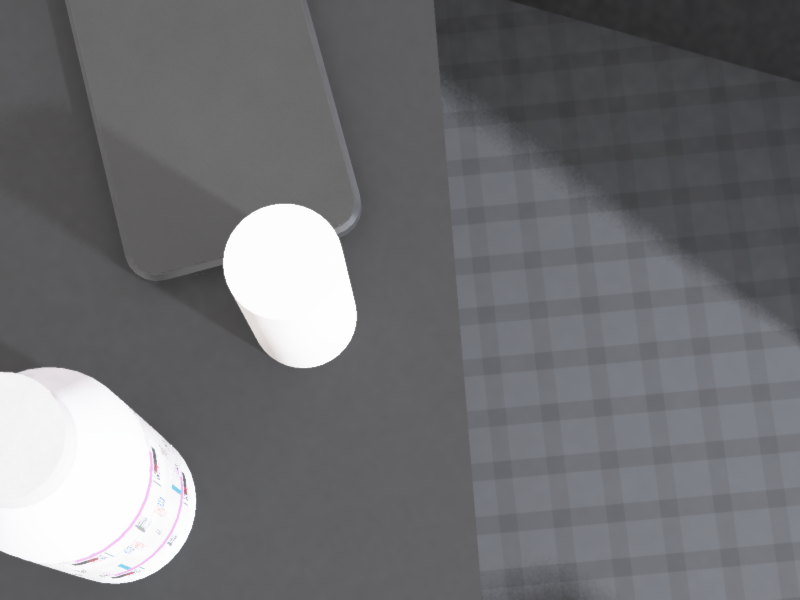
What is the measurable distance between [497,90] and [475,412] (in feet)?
0.50

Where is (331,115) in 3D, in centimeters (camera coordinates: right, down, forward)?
(-2.2, -5.9, 51.8)

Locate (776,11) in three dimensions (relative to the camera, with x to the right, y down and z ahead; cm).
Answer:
(16.0, -12.3, 68.6)

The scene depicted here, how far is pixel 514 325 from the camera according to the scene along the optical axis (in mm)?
726

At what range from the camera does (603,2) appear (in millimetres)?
730

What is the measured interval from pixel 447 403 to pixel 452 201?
0.820ft

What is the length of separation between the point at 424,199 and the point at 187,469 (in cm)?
11.4

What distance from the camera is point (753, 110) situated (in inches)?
29.41

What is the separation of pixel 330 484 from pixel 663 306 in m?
0.27

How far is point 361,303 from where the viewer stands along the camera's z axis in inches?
20.15

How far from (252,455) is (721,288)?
0.986 ft

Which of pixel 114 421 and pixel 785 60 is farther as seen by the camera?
pixel 785 60

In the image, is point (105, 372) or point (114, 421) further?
point (105, 372)

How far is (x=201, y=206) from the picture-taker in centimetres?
51.2

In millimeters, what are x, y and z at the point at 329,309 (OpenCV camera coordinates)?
(-20, 3, 453)

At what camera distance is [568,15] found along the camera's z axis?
75.5 cm

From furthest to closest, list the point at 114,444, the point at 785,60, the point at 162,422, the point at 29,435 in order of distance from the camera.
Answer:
1. the point at 785,60
2. the point at 162,422
3. the point at 114,444
4. the point at 29,435

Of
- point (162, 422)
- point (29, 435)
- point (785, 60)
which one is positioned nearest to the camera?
point (29, 435)

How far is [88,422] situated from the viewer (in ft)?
1.28

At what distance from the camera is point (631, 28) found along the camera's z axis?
74.7 cm

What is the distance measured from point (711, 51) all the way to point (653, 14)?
3.7 cm

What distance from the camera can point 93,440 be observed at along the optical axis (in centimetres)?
39.1

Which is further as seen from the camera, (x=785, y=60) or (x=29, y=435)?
(x=785, y=60)
